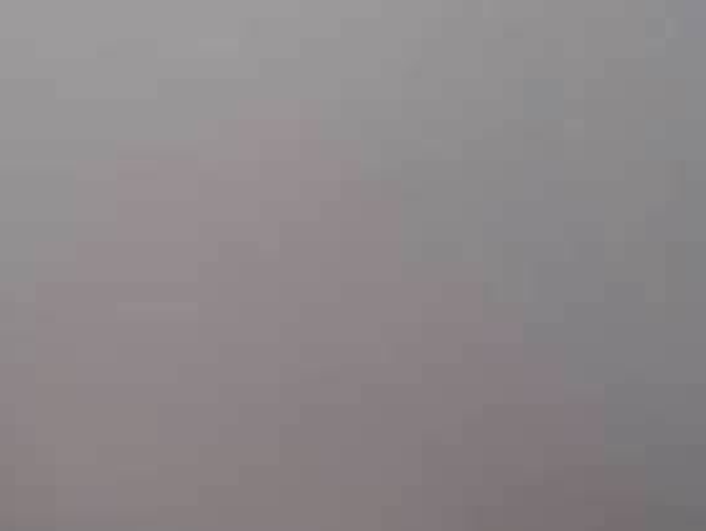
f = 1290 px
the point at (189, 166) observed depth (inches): 23.4
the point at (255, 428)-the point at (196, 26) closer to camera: point at (196, 26)
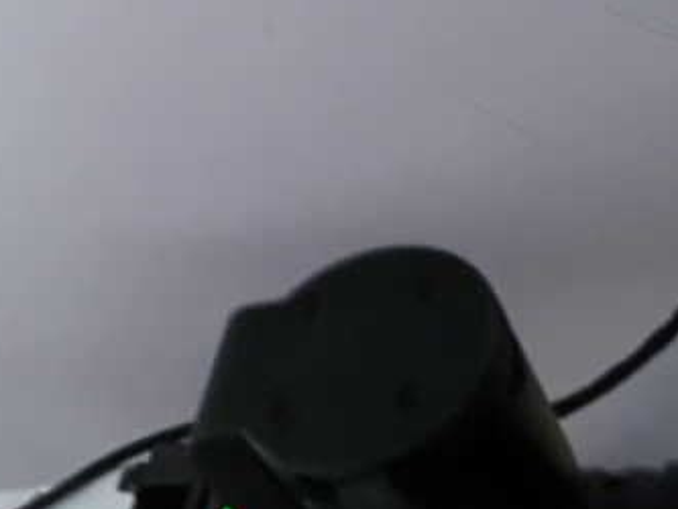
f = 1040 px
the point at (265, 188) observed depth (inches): 22.2
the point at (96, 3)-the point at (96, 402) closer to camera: point at (96, 3)
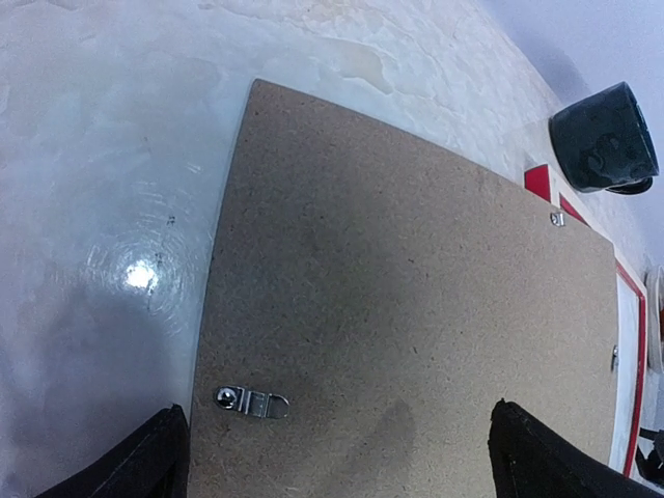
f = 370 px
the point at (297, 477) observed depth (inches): 4.3
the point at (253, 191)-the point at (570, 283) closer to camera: point at (253, 191)
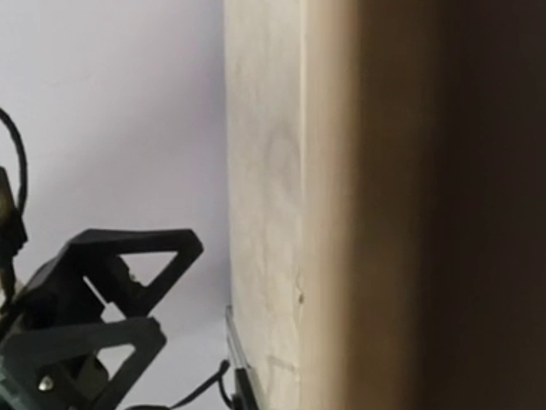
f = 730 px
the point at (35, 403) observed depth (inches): 13.5
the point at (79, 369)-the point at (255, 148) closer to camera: point at (79, 369)
